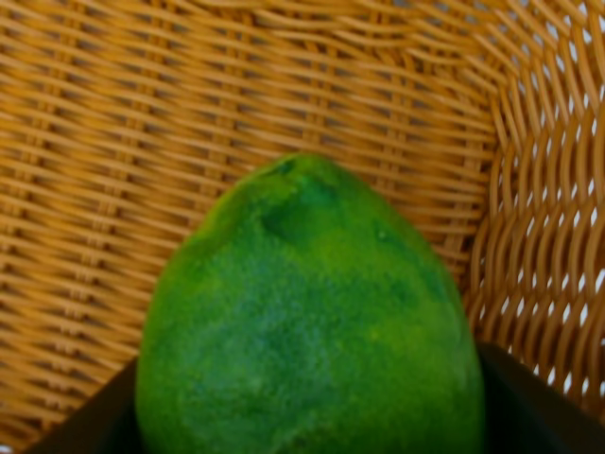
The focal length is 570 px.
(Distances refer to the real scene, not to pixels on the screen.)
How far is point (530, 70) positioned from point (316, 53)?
7.0 centimetres

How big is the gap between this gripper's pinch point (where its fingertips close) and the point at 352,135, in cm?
10.0

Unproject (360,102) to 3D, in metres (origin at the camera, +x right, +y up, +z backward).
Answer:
(0.020, 0.044, -0.196)

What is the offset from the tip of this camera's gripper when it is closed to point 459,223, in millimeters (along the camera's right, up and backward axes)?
(50, 34, -80)

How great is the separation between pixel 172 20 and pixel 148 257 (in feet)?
0.261

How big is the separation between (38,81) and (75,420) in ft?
0.417

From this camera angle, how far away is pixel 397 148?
0.197 m

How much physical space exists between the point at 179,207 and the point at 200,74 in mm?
45

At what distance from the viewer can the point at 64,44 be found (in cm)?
18.9

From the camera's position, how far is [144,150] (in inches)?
7.52

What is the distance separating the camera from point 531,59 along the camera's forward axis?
186 mm

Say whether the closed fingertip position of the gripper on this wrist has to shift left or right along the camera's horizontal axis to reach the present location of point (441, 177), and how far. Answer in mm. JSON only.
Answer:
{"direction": "right", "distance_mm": 44}

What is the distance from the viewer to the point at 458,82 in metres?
0.199

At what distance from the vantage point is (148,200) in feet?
0.628

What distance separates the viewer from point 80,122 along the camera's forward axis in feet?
0.624

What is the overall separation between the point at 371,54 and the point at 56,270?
0.421 feet

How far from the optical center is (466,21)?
192 millimetres

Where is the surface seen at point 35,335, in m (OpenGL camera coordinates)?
(-0.087, -0.034, -0.188)

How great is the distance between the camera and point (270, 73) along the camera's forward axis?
0.634 ft

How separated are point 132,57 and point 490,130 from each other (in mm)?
124

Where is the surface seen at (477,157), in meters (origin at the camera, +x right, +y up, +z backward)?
(0.061, 0.026, -0.200)
